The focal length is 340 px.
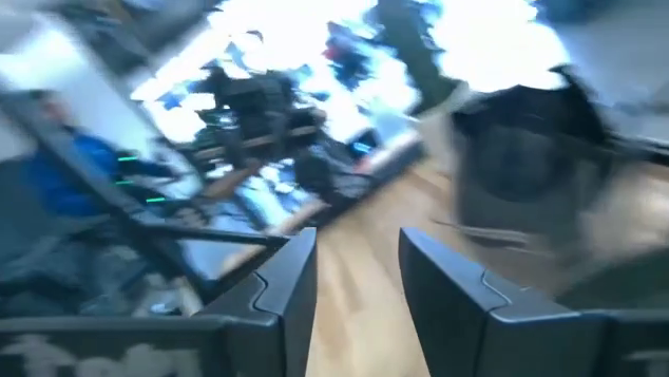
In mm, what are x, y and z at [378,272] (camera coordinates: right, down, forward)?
(71, 138, 561)

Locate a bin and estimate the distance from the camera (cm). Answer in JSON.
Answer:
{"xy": [529, 147], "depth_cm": 43.9}

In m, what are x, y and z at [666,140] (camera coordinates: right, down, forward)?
(0.412, -0.059, 0.426)

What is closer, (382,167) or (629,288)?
(629,288)

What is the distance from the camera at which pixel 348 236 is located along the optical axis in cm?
70.2

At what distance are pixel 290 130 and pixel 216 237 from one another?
1.153ft

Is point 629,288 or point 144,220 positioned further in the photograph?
point 144,220

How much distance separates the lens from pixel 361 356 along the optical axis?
446 mm

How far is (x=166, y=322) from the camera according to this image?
3.4 cm

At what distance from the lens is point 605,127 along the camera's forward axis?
417mm

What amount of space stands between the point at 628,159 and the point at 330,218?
0.53m

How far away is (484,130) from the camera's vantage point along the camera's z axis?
1.444ft

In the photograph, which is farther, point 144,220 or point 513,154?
point 144,220

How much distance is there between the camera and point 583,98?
418 mm

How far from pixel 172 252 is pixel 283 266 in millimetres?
743

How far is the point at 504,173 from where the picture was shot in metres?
0.44

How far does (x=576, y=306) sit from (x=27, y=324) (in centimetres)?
37.3

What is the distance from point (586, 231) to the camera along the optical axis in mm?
306
